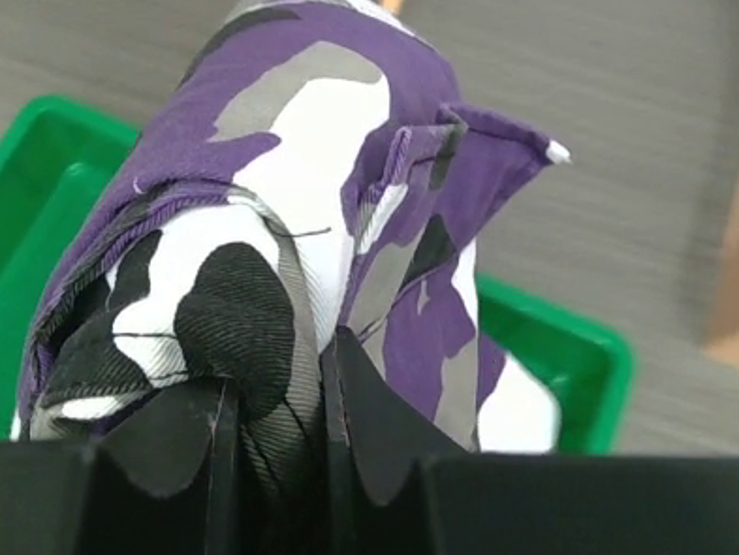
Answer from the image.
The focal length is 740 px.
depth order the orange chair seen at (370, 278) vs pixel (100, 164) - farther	orange chair not visible
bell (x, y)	can't see any bell
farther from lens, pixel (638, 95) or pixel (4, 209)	pixel (638, 95)
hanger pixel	no hanger visible
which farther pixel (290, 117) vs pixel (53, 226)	pixel (53, 226)
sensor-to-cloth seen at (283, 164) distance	12.3 cm
